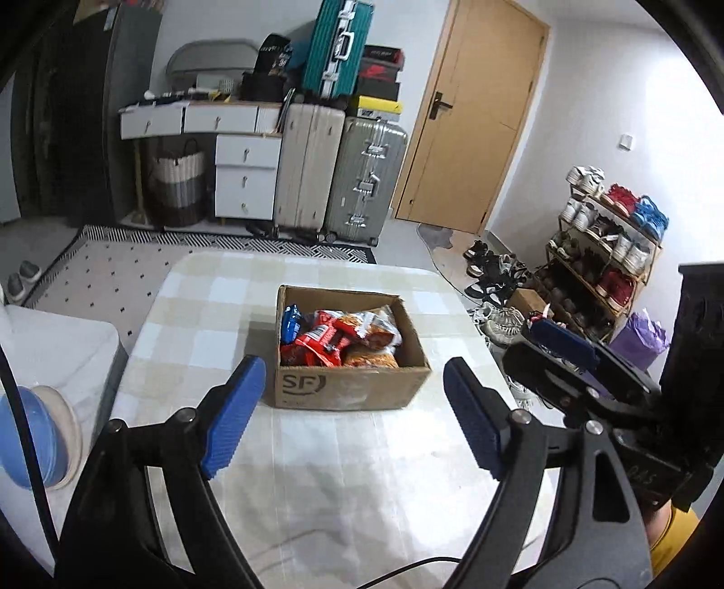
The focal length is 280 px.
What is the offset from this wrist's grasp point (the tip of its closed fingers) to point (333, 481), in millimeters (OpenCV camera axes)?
(-25, 212, 161)

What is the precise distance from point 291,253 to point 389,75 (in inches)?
47.55

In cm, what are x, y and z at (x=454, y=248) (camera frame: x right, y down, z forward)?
(85.0, -32.8, 226.6)

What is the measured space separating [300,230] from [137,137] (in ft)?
3.763

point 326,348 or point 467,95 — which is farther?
point 467,95

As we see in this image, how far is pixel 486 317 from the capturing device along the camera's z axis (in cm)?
148.5

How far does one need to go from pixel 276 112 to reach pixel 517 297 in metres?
1.724

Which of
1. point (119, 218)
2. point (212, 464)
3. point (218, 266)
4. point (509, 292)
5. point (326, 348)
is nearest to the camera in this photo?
point (212, 464)

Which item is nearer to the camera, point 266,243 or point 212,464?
point 212,464

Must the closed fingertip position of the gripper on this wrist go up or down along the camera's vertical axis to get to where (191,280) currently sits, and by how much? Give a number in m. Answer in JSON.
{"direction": "up", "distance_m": 0.047}

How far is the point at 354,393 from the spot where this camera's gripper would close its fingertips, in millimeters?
231

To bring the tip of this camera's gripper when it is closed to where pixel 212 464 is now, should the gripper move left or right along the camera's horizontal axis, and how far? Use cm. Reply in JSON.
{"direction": "left", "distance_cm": 4.5}

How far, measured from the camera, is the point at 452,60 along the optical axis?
1.526 metres

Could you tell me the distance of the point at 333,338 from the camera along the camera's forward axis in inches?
13.86

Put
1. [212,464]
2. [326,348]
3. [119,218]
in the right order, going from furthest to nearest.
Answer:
[119,218]
[326,348]
[212,464]

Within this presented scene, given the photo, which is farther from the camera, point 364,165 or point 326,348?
point 364,165

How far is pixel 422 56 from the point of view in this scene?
1.489 m

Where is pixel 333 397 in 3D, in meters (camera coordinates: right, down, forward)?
(-0.026, 0.141, 0.338)

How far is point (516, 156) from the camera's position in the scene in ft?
7.131

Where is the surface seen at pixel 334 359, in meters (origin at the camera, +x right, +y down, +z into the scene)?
(-0.024, 0.090, 0.337)

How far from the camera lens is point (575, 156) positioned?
151.6 centimetres

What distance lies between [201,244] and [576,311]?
2243mm

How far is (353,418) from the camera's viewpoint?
0.375 m

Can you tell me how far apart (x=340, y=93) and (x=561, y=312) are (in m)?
1.790

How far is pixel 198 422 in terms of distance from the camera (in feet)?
0.251

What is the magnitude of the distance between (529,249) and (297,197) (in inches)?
76.97

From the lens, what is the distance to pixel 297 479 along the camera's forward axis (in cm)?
28.4
